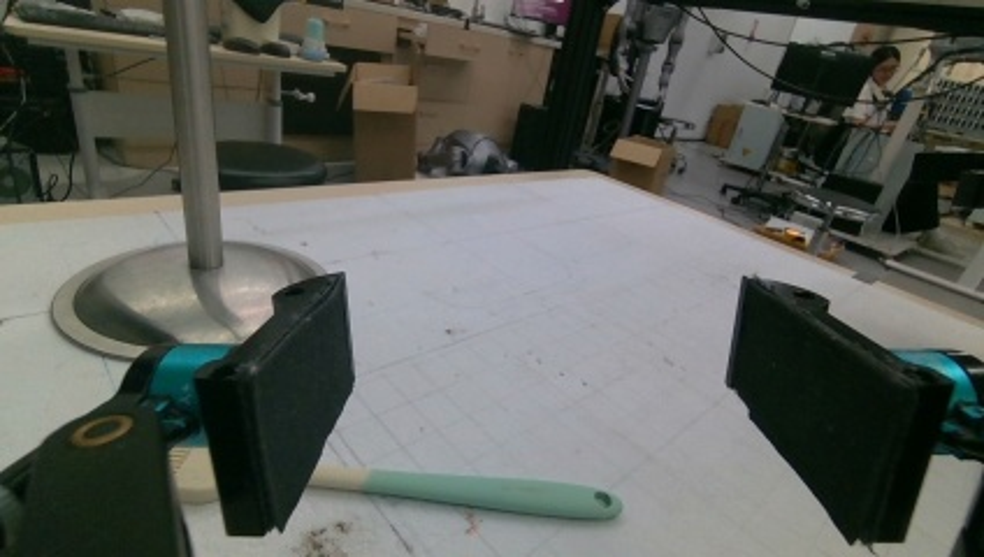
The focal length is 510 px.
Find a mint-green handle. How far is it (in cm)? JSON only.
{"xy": [537, 497], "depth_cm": 21.5}
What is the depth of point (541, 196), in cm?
63.8
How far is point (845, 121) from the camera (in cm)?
338.1
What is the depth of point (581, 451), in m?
0.247
